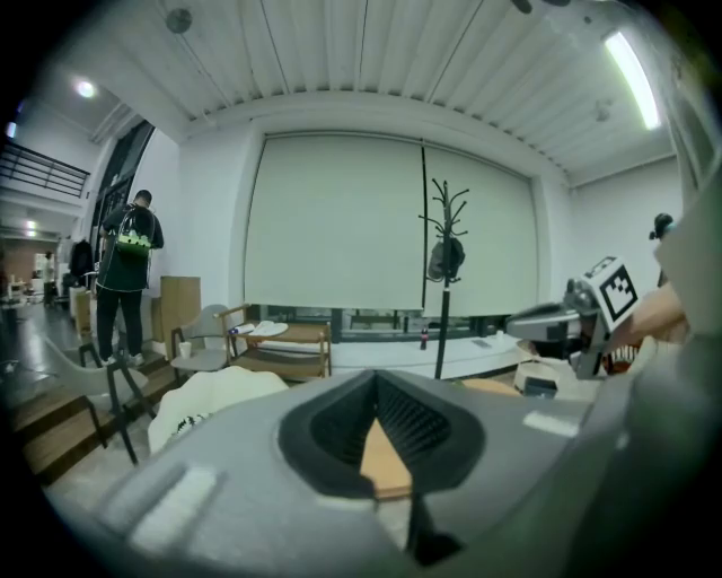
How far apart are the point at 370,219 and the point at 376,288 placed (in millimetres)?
627

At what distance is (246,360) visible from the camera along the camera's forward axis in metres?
0.964

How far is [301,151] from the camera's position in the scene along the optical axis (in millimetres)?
1401

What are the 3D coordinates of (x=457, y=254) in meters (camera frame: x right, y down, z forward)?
(0.566, -0.187, 1.021)

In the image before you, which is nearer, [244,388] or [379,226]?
[244,388]

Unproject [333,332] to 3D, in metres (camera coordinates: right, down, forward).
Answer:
(-0.340, 0.462, 1.553)

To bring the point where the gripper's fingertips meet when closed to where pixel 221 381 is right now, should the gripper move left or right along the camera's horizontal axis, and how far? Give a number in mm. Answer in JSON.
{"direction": "left", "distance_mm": 883}

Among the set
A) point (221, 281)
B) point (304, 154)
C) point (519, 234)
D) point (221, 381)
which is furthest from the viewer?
point (519, 234)

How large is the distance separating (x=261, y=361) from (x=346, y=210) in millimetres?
1396

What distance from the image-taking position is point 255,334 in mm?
875

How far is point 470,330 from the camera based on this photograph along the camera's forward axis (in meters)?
1.874

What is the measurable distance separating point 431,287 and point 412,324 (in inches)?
23.94

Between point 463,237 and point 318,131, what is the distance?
1.856m

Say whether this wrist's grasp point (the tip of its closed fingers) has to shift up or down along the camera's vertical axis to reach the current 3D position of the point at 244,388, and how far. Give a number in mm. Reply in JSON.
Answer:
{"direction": "down", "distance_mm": 542}

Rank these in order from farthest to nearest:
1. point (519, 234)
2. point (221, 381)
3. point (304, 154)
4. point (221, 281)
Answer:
point (519, 234), point (304, 154), point (221, 281), point (221, 381)

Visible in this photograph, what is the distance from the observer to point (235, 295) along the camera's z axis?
1270 mm

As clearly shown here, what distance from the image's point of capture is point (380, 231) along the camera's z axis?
150.3cm

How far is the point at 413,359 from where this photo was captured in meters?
1.371

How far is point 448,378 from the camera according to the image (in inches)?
55.44

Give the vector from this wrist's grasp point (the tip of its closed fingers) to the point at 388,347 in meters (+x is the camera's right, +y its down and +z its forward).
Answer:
(0.175, 0.555, 1.455)

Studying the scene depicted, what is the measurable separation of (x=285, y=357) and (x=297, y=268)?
2.466 ft

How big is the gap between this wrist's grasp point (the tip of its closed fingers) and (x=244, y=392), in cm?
109.2

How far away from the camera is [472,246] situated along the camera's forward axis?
158.5cm

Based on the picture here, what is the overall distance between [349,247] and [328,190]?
58.5 centimetres

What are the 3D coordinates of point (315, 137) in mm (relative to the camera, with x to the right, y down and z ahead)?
(-564, -1524, 1407)

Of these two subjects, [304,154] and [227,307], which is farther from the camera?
[304,154]

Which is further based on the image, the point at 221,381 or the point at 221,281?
the point at 221,281
